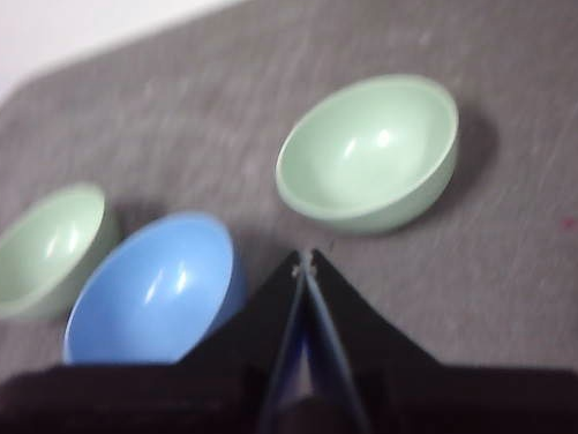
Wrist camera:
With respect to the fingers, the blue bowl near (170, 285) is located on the left.
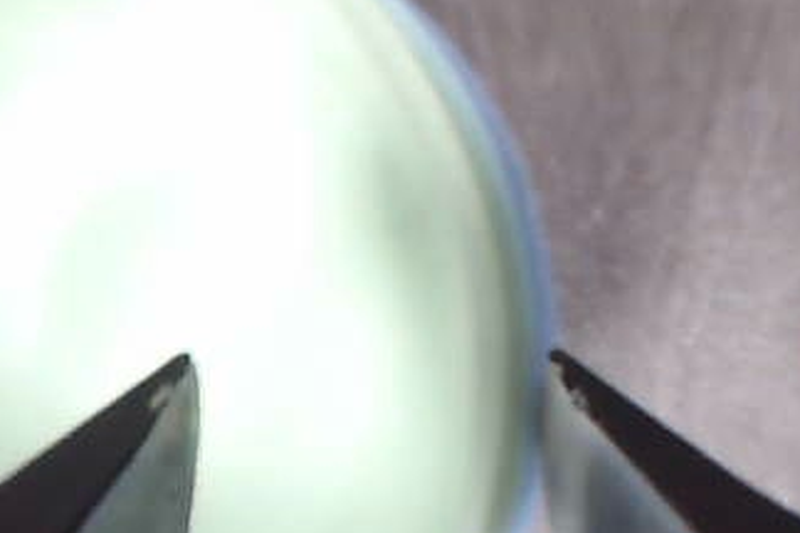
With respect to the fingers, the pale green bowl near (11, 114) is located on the left.
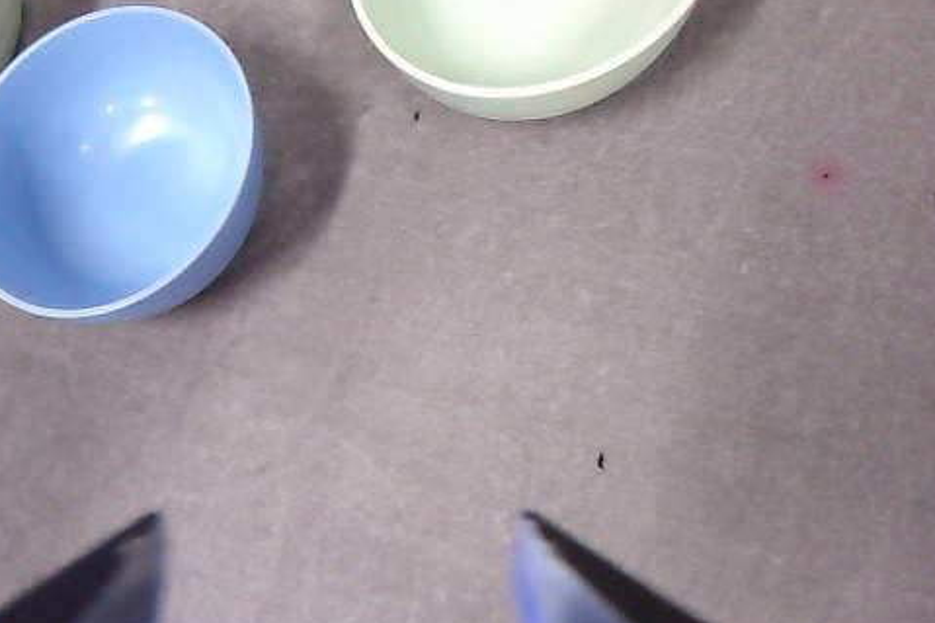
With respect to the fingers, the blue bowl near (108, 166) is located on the left.
